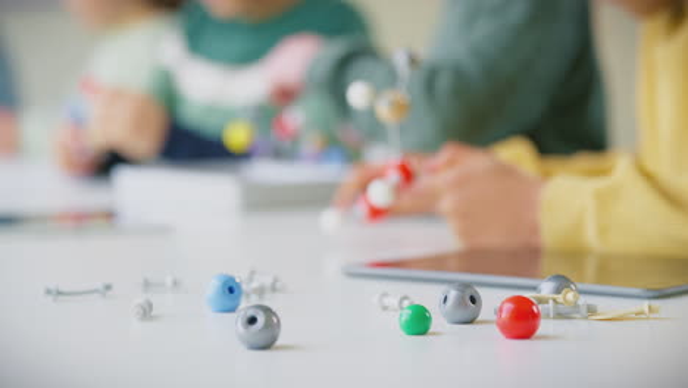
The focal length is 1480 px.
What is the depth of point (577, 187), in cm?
94.4
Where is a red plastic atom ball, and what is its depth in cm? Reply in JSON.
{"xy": [518, 318], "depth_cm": 70.4}
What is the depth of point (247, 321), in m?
0.702
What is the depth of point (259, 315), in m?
0.700
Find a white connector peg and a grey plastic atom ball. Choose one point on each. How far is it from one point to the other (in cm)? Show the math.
White connector peg: at (628, 312), depth ≈ 74.7 cm
Grey plastic atom ball: at (258, 327), depth ≈ 69.4 cm
Offset across the image ≈ 18.4 cm
Depth offset = 74.7 - 69.4 = 5.3 cm
Straight-line distance = sqrt(offset across the image^2 + depth offset^2) = sqrt(18.4^2 + 5.3^2) = 19.1 cm
